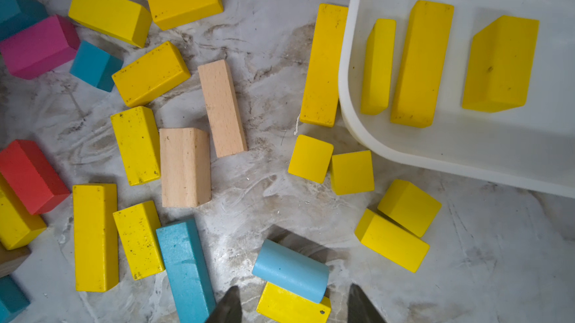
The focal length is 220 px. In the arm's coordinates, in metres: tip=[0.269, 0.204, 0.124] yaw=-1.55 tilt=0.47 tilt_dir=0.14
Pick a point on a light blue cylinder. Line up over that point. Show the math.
Light blue cylinder: pixel (290, 271)
Spot straight below the gripper: (303, 231)
Gap right in the picture ~ -0.008 m
Gap up in the picture ~ -0.023 m
Picture right, in the arm's axes = (cos(yaw), sin(yaw)) = (cos(-1.55), sin(-1.55)) = (0.021, -1.000)
Picture up, in the arm's axes = (-sin(yaw), cos(yaw)) = (1.000, 0.021)
Move = gap right * picture right + gap up * picture up = -0.008 * (0.021, -1.000) + (-0.023) * (1.000, 0.021) = (-0.023, 0.008) m
Goal = tip + move = (0.269, 0.204) + (-0.023, 0.008) = (0.246, 0.212) m
Distance to move = sqrt((-0.023)**2 + 0.008**2) = 0.024 m
Lined up before moving (within 0.02 m)? 0.024 >= 0.02, so no
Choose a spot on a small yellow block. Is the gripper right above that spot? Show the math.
Small yellow block: pixel (291, 312)
Spot straight below the gripper: (303, 231)
Gap right in the picture ~ -0.009 m
Gap up in the picture ~ -0.063 m
Picture right, in the arm's axes = (cos(yaw), sin(yaw)) = (cos(-1.55), sin(-1.55)) = (0.021, -1.000)
Picture up, in the arm's axes = (-sin(yaw), cos(yaw)) = (1.000, 0.021)
Move = gap right * picture right + gap up * picture up = -0.009 * (0.021, -1.000) + (-0.063) * (1.000, 0.021) = (-0.063, 0.008) m
Goal = tip + move = (0.269, 0.204) + (-0.063, 0.008) = (0.206, 0.212) m
Distance to move = sqrt((-0.063)**2 + 0.008**2) = 0.064 m
Lined up (within 0.02 m)? 0.064 >= 0.02, so no
